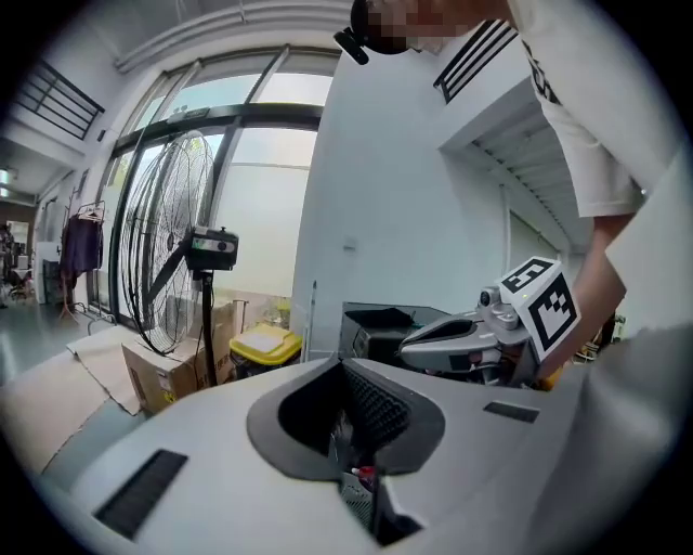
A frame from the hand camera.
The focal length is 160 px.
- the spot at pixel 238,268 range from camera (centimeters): 124.2
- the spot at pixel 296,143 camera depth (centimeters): 119.0
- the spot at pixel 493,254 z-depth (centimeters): 128.6
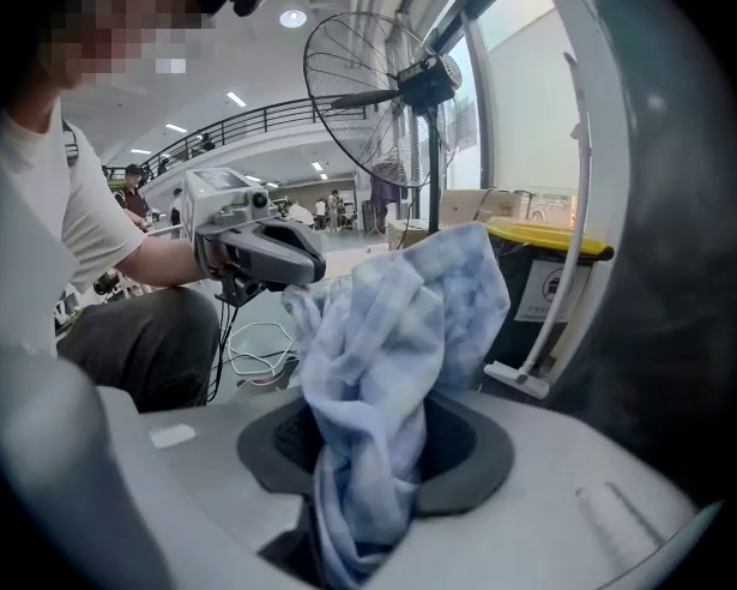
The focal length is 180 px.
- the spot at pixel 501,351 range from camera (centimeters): 55.3
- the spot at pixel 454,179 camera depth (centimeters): 158.4
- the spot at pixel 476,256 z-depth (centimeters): 10.2
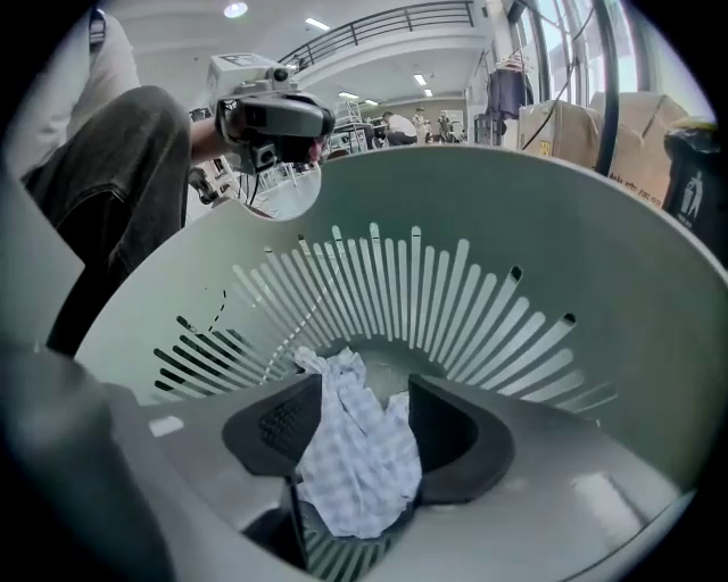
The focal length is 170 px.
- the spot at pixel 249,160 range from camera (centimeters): 16.4
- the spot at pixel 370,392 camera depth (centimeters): 27.9
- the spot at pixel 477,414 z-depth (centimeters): 5.2
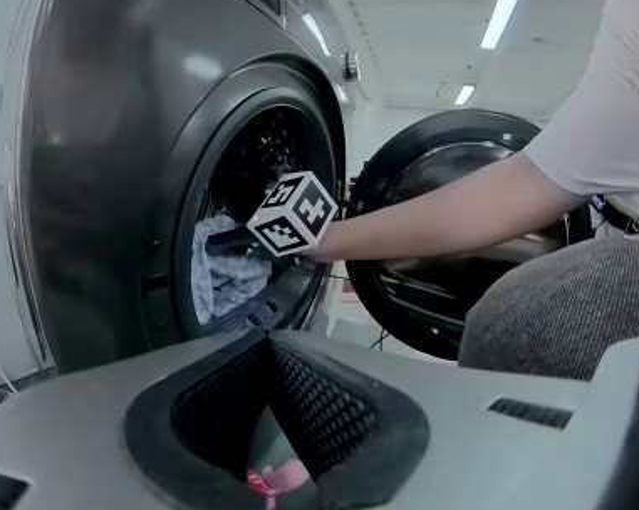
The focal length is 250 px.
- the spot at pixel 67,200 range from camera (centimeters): 9.0
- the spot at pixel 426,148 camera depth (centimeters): 41.3
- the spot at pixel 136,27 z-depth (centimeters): 8.3
